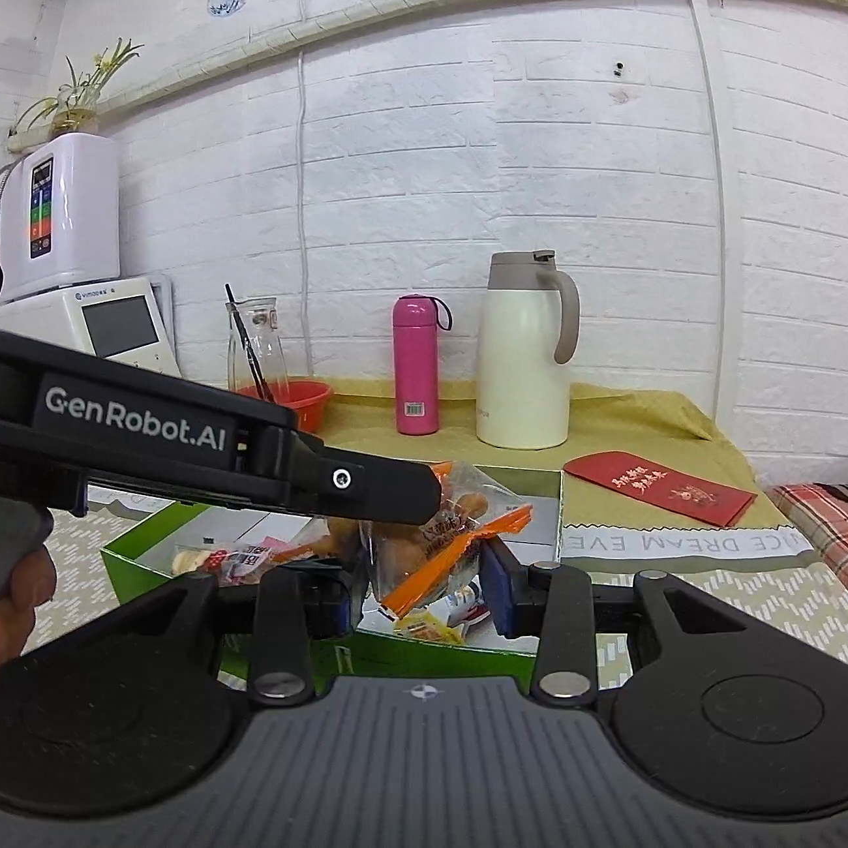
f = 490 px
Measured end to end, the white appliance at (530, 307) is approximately 26 cm.
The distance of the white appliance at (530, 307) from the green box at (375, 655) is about 49 cm.
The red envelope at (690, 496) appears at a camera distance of 46 cm.
